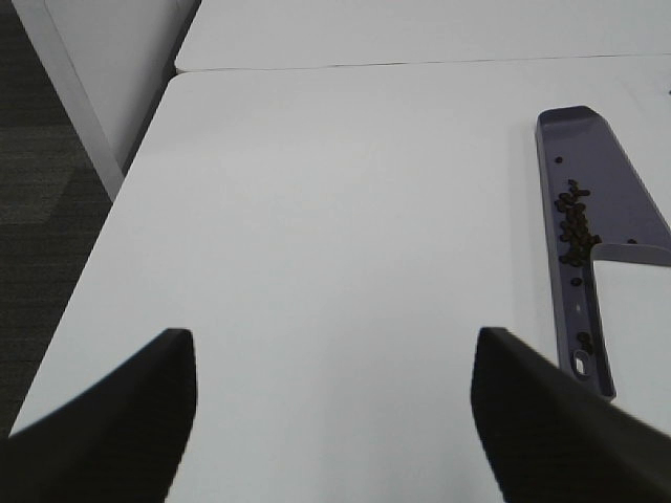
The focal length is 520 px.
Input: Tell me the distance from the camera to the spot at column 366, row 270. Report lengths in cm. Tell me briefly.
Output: 45.9 cm from the camera.
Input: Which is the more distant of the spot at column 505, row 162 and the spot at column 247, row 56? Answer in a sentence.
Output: The farther one is the spot at column 247, row 56.
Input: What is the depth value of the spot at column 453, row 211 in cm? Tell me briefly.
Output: 49.9 cm.
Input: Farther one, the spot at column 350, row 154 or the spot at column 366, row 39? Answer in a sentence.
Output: The spot at column 366, row 39 sits farther back.
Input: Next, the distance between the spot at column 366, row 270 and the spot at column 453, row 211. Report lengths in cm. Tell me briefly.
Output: ~10.9 cm
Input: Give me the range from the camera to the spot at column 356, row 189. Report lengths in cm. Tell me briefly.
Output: Roughly 52.5 cm.
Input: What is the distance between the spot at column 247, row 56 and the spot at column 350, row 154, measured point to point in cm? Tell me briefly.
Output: Around 24.2 cm, point to point.
